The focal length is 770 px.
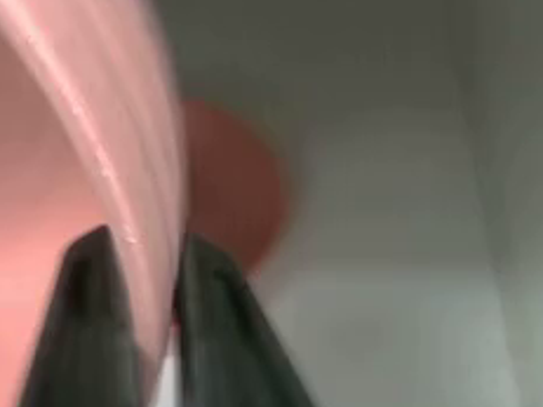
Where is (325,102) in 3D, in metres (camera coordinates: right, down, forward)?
(0.027, -0.055, 0.451)

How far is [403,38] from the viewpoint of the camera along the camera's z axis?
482 millimetres

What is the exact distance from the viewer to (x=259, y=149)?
1.407ft

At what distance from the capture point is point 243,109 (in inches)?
17.91

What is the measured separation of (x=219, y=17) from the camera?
1.698 feet

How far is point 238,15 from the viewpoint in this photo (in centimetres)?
51.7

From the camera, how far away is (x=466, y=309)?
1.173ft

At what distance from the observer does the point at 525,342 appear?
13.69 inches

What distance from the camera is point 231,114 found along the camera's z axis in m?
0.453

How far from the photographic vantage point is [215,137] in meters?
0.436
